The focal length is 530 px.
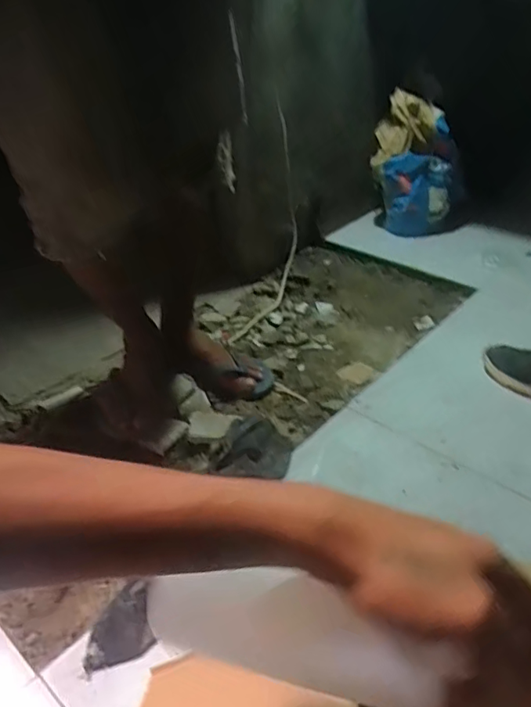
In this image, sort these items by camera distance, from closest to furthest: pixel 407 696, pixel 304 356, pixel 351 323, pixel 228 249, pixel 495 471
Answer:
pixel 407 696 < pixel 495 471 < pixel 304 356 < pixel 351 323 < pixel 228 249

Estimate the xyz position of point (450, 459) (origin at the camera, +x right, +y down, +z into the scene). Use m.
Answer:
(0.299, 0.172, 0.864)

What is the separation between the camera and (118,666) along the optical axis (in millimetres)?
592

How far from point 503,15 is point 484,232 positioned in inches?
24.91

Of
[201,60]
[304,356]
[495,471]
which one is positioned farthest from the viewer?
[304,356]

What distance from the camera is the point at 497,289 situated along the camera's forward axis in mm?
1332

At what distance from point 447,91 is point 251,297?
3.136 ft

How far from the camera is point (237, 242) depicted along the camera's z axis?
62.58 inches

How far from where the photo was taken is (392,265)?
153.5 cm

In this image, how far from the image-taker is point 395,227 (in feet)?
5.42

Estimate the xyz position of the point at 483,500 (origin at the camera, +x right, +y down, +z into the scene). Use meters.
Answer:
(0.327, 0.220, 0.800)

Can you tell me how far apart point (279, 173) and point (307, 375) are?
0.63m

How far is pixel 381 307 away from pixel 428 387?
0.40m

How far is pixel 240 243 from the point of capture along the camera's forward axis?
159.9 cm

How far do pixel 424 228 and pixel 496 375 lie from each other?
0.77 meters

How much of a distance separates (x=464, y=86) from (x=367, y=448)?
1.38 metres

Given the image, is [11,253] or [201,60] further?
[11,253]

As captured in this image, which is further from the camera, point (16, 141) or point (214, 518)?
point (16, 141)

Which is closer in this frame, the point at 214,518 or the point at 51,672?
the point at 214,518

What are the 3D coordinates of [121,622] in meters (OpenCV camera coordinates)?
(-0.171, 0.320, 0.634)

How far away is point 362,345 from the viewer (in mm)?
1266

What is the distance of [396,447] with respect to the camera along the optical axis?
2.869 ft

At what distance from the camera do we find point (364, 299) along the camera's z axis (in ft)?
4.51
